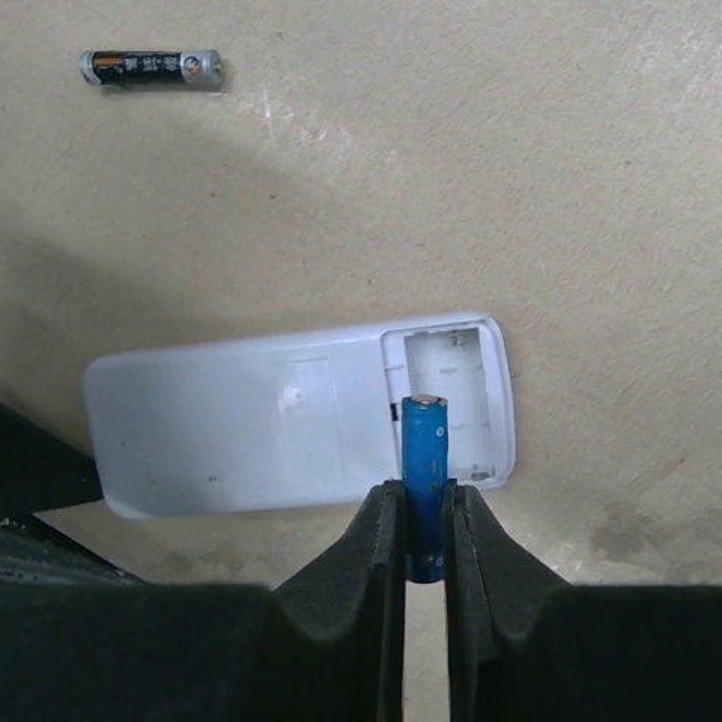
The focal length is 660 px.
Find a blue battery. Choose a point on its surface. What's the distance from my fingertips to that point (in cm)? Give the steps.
Where the fingertips would meet: at (428, 486), depth ~ 14.8 cm
Blue battery: at (426, 436), depth ~ 14.2 cm
Ahead = object depth - fingertip depth = 14.2 - 14.8 = -0.6 cm
Right of the fingertips ~ 0.0 cm
Down from the fingertips ~ -1.2 cm
Distance = sqrt(ahead**2 + right**2 + down**2) = sqrt((-0.6)**2 + 0.0**2 + (-1.2)**2) = 1.3 cm
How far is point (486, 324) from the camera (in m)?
0.191
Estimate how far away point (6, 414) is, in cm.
19.0
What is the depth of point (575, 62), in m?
0.189
